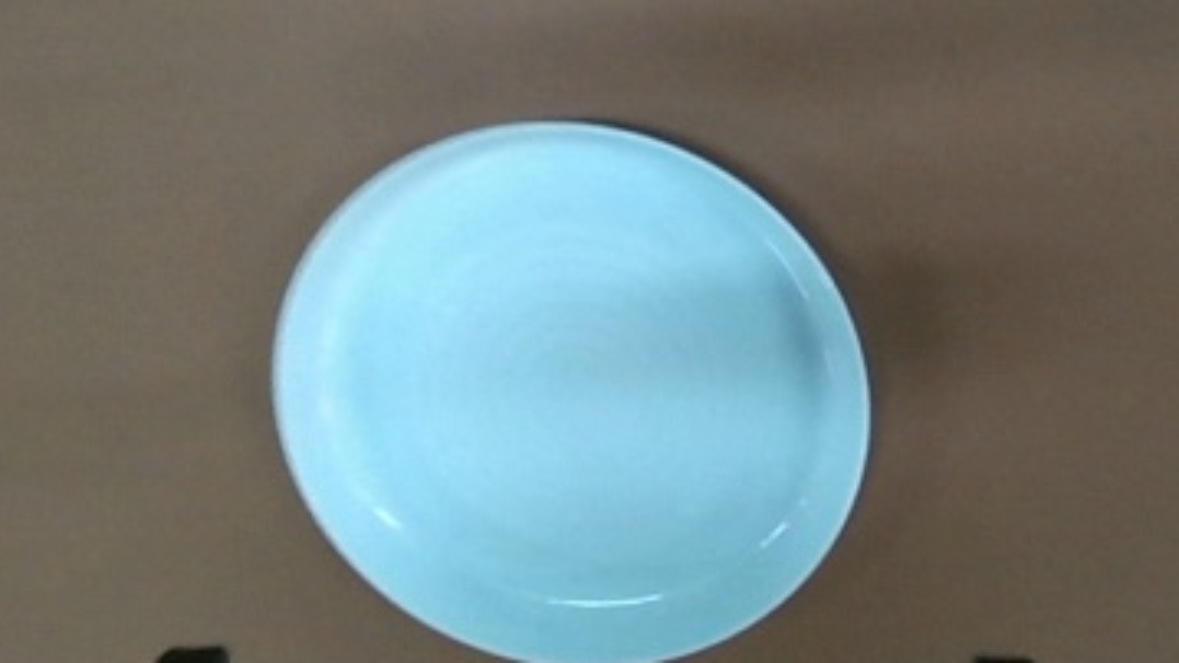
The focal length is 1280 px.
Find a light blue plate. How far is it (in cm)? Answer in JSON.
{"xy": [576, 411], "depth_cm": 40.9}
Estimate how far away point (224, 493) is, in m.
0.433
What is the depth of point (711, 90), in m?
0.376
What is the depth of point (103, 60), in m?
0.390
